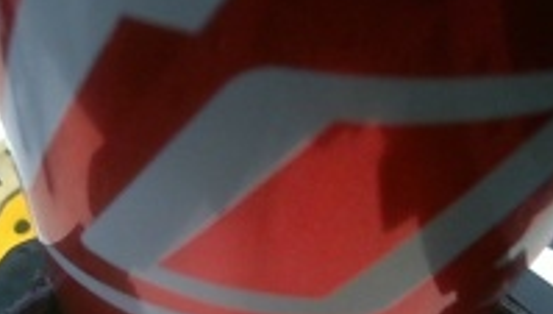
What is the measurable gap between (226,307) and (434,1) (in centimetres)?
3.2

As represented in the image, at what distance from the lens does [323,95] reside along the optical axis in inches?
1.56

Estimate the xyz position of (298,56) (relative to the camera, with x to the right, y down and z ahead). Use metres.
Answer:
(0.001, -0.006, 0.038)

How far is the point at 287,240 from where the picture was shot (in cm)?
4.8

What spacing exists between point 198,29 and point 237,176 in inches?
0.46

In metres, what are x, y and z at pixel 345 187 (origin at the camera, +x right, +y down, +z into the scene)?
(0.005, 0.002, 0.045)

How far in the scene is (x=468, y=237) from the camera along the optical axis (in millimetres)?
52

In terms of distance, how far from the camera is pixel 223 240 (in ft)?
0.160

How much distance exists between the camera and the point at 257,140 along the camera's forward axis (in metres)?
0.042

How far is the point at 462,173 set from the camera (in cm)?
4.5

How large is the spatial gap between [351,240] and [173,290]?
17 mm

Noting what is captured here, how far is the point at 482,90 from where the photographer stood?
0.133ft

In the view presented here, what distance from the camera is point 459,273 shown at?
56 mm

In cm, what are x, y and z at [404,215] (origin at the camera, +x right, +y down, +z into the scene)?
(1.0, 0.5, 4.8)

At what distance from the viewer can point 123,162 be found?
0.046 m
